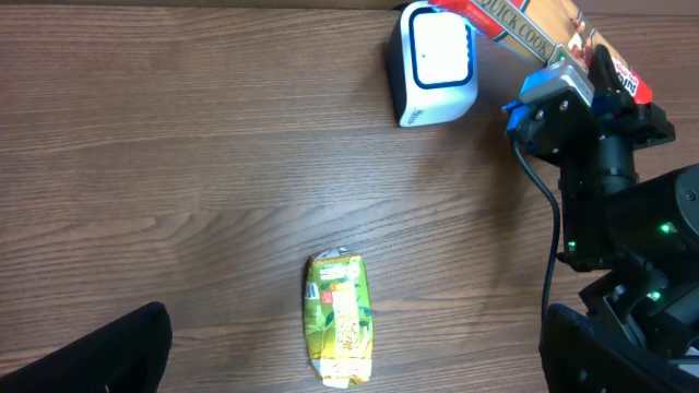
Please identify which of point (530, 48) and point (429, 23) is nearest the camera.
point (530, 48)
Given point (327, 91) and point (155, 334), return the one closer to the camera.
point (155, 334)
Find the distance between point (56, 112) and the camera. [millimetres]
386 mm
